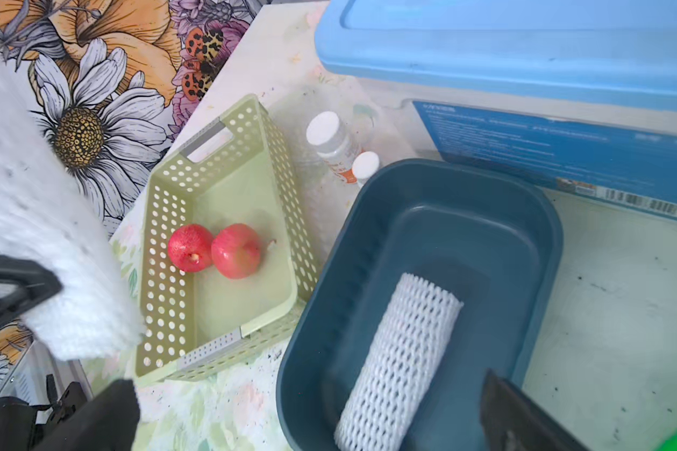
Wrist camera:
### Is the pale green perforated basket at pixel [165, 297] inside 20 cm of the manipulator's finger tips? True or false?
False.

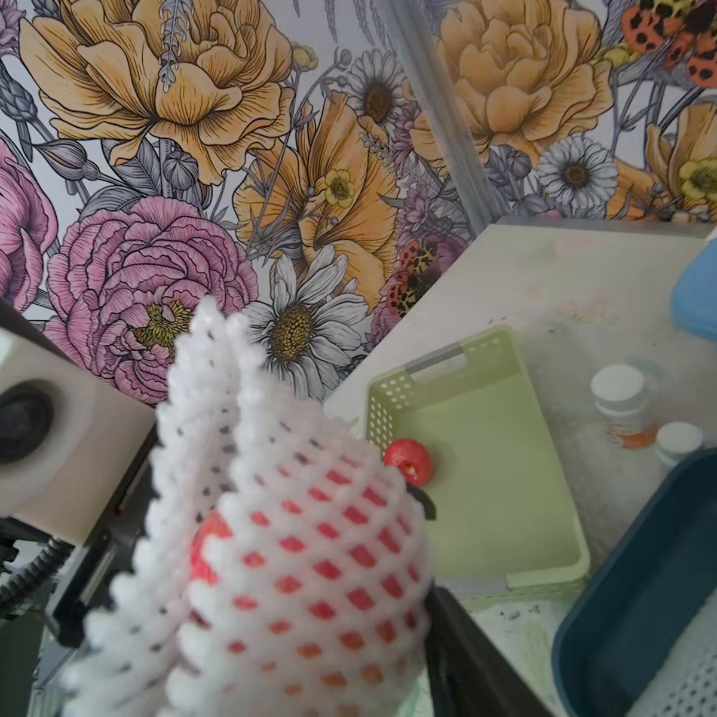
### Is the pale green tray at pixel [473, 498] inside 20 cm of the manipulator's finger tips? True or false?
False.

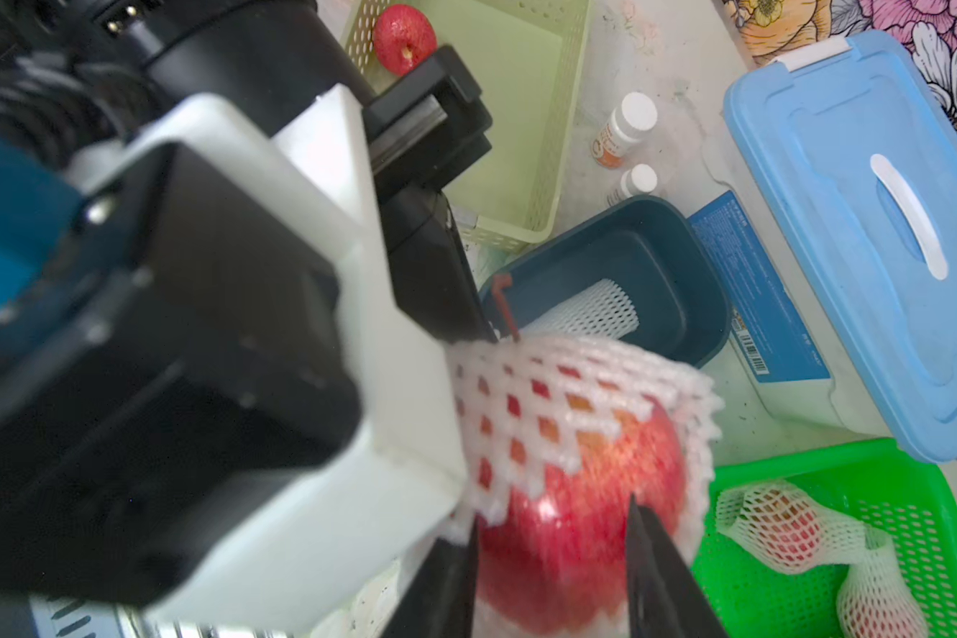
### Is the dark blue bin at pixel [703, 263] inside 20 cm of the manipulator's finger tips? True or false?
False.

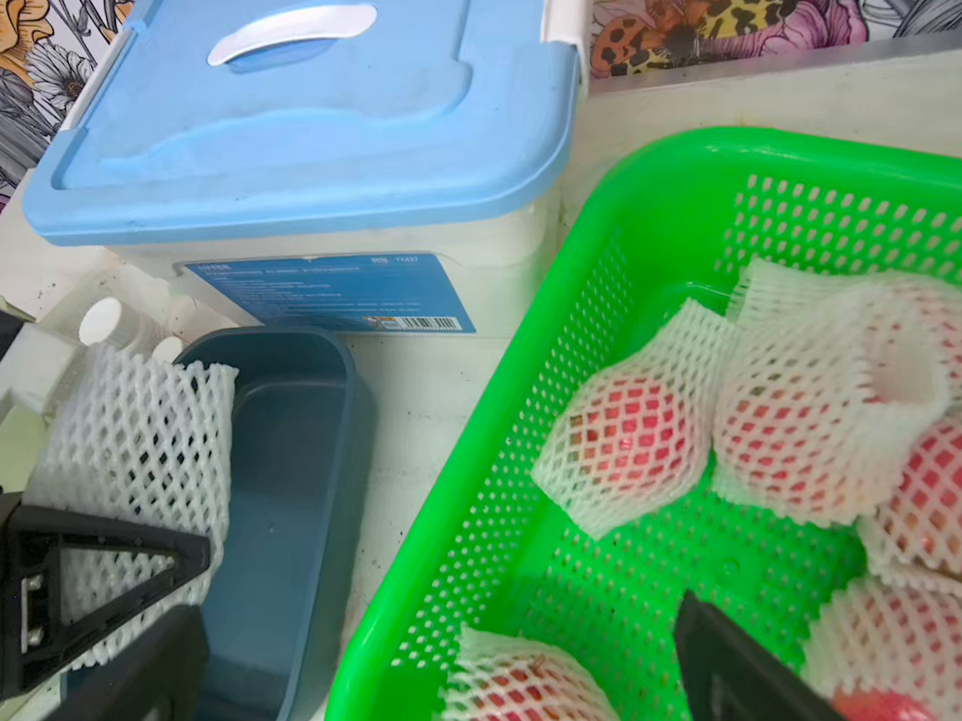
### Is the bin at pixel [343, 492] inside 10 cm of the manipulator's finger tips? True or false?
False.

